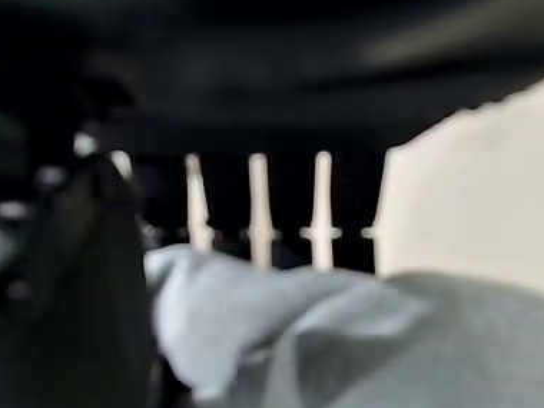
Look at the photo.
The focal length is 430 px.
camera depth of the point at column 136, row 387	0.088 m
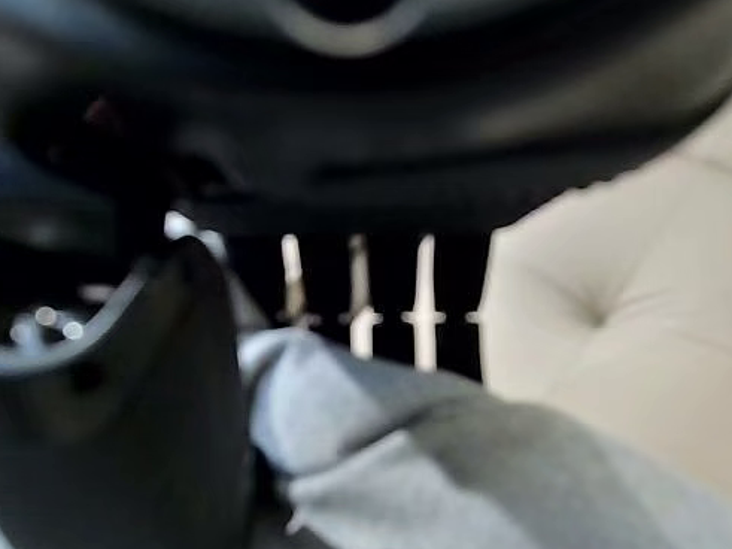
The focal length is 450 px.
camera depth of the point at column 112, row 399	0.060 m
